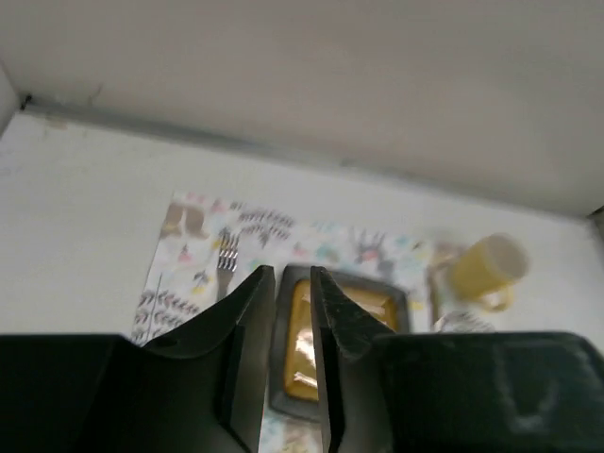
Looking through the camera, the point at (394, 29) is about 48.3cm away.
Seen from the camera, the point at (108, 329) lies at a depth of 43.9cm.
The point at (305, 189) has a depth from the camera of 62.5cm.
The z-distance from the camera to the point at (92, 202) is 51.1cm.
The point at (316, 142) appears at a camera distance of 65.9cm.
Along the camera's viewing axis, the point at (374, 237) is 61.3cm out.
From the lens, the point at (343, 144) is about 66.3cm away.
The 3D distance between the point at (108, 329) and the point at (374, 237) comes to 40.6cm.
